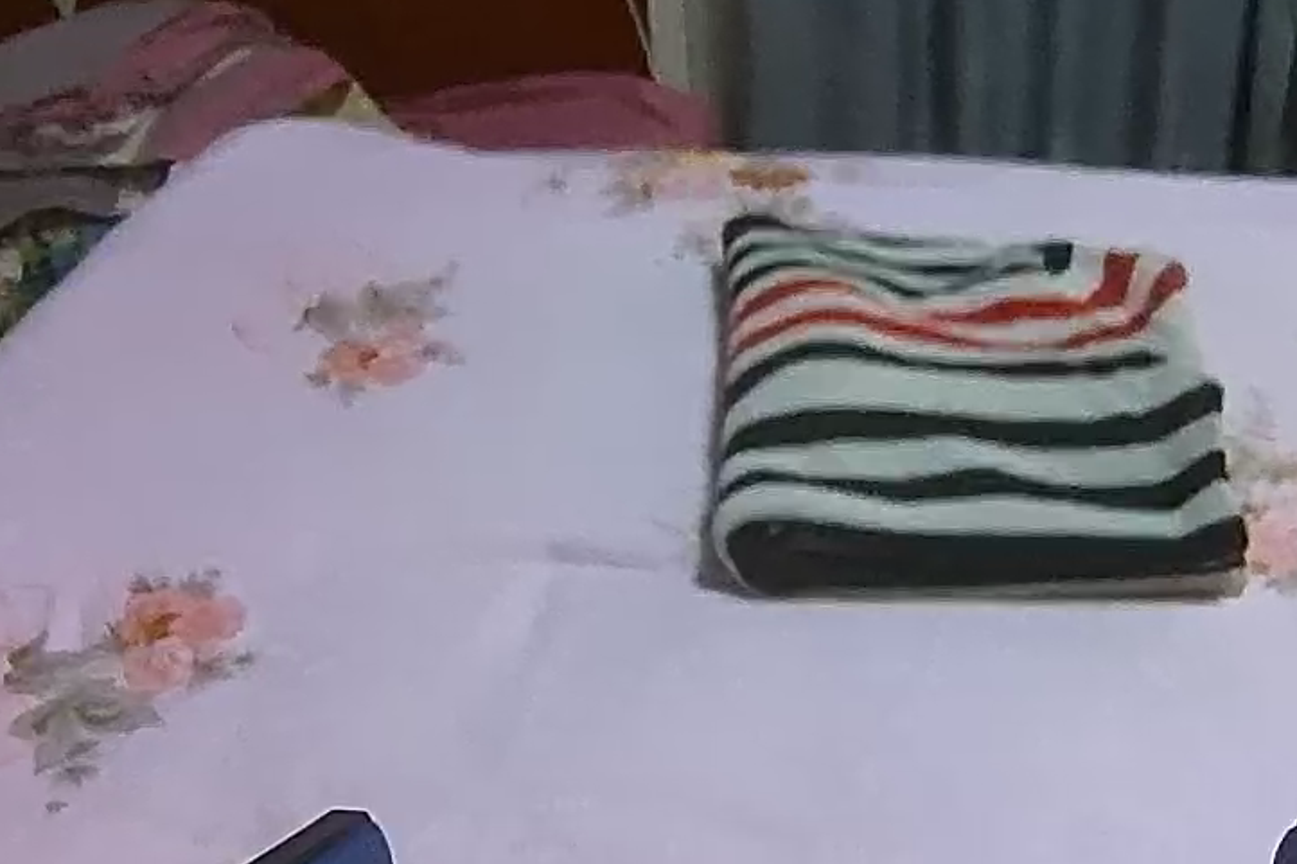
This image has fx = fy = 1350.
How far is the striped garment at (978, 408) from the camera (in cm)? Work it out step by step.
Actual size ≈ 22.6 cm
Endpoints: (714, 403), (1222, 414)
Size in the image = √((1222 − 714)² + (414 − 403)²) = 508 px
Distance = focal length × actual size ÷ size in the image = 1350 × 22.6 ÷ 508 = 60.1 cm
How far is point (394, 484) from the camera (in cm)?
59.8
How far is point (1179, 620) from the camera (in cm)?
53.2
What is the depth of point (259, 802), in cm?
44.1
